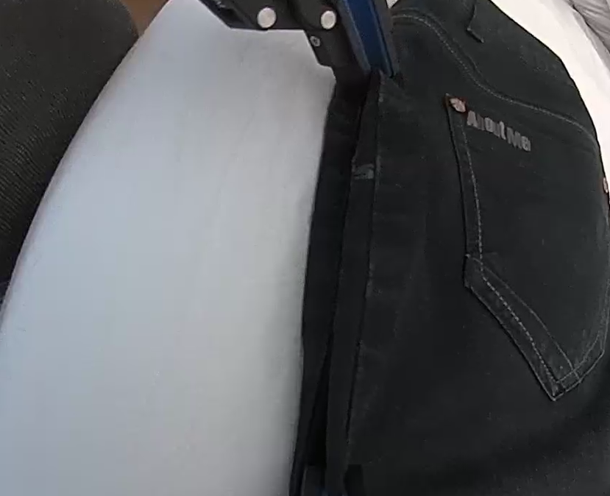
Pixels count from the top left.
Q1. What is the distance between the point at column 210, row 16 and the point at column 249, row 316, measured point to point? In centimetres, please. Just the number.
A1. 15.2

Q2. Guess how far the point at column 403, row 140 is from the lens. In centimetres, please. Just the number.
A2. 17.7

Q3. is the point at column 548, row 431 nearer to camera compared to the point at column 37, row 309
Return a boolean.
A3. False

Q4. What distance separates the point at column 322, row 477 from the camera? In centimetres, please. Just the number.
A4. 10.2

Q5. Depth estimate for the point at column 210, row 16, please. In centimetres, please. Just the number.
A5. 19.9

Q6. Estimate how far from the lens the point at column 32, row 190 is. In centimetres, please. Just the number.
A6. 14.1

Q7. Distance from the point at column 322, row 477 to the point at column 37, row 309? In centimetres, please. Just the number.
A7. 9.6

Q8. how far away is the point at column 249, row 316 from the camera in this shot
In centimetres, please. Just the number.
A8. 14.2

